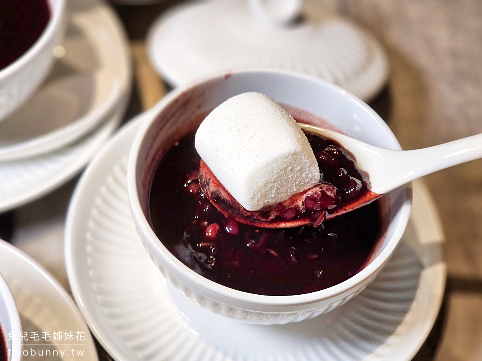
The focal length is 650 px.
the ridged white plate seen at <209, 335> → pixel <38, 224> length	10.7 cm
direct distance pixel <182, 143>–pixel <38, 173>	7.5 cm
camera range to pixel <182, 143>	27.4 cm
